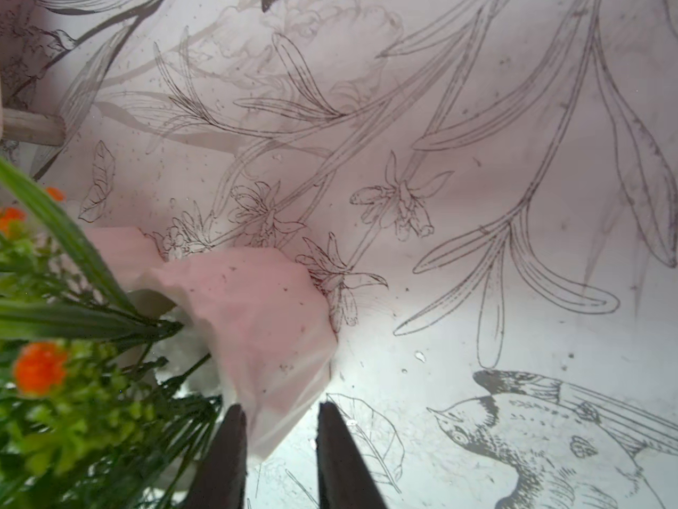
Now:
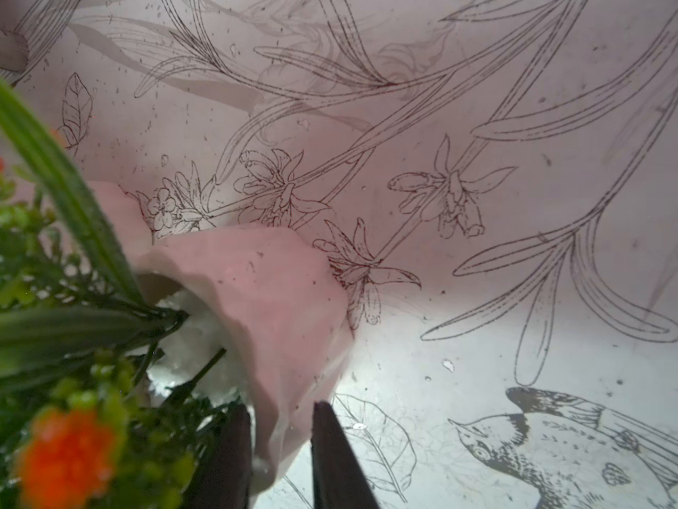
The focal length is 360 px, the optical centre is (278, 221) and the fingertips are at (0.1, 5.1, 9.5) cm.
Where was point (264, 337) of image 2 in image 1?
[231, 331]
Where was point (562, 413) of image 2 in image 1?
[525, 392]
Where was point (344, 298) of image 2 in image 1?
[323, 304]
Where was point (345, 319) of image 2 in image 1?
[327, 323]
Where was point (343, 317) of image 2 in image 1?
[324, 321]
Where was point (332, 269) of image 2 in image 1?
[312, 279]
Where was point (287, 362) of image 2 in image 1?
[252, 352]
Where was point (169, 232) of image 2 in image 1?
[174, 261]
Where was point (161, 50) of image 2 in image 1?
[163, 113]
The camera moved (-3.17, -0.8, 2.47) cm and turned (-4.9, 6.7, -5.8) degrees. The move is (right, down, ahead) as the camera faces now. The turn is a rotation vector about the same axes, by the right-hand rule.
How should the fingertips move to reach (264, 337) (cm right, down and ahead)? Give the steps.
In image 1: (231, 331)
Lens distortion: small
Without the rotation = (231, 331) rotated by (4.9, -6.7, 5.8) degrees = (179, 293)
Disparity in x = 179 - 264 = -85 px
Pixels from centre = 179 - 278 = -99 px
Depth = (focal length * move right - pixels from centre * move ahead) / disparity = (360 * (-3.17) - (-99) * 2.47) / (-85) = (-1141.2 - (-244.53)) / (-85) = -896.67 / (-85) = 10.5 cm
Right of the camera ≈ -0.4 cm
Down from the camera ≈ 3.1 cm
From the fingertips = (right, down, depth) - fingertips = (-0.4, 3.1, 10.5) - (0.1, 5.1, 9.5) = (-0.5, -2.0, 1.0) cm
Would the fingertips close on that exact spot? no
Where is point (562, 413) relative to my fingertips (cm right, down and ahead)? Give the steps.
In image 1: (525, 392)
Lens distortion: small
Without the rotation = (525, 392) rotated by (4.9, -6.7, 5.8) degrees = (445, 366)
Disparity in x = 445 - 562 = -117 px
Pixels from centre = 445 - 278 = 167 px
Depth = (focal length * move right - pixels from centre * move ahead) / disparity = (360 * (-3.17) - 167 * 2.47) / (-117) = (-1141.2 - 412.49) / (-117) = -1553.69 / (-117) = 13.3 cm
Right of the camera ≈ 10.5 cm
Down from the camera ≈ 6.7 cm
From the fingertips = (right, down, depth) - fingertips = (10.5, 6.7, 13.3) - (0.1, 5.1, 9.5) = (10.4, 1.6, 3.8) cm
Would the fingertips close on that exact spot? no
